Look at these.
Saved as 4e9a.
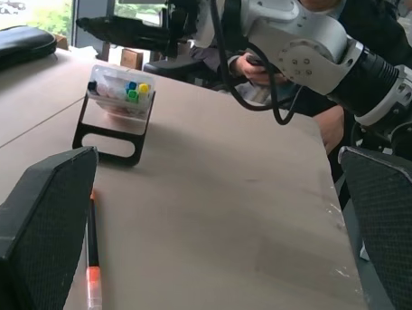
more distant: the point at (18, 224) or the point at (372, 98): The point at (372, 98).
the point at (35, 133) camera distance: 39.1 centimetres.
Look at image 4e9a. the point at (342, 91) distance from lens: 33.1 centimetres.
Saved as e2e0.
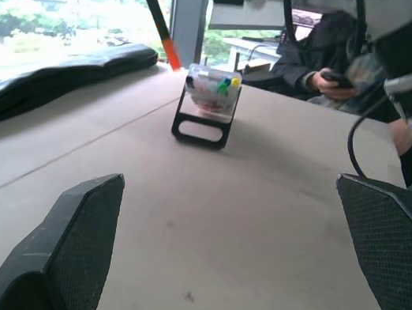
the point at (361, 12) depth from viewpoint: 25.8 centimetres.
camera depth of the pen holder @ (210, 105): 42.1 centimetres.
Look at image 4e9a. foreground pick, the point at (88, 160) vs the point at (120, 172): The point at (88, 160).
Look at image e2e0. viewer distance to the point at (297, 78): 97.4 centimetres.
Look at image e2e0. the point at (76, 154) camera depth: 33.5 centimetres.
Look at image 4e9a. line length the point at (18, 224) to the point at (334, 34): 31.7 centimetres.
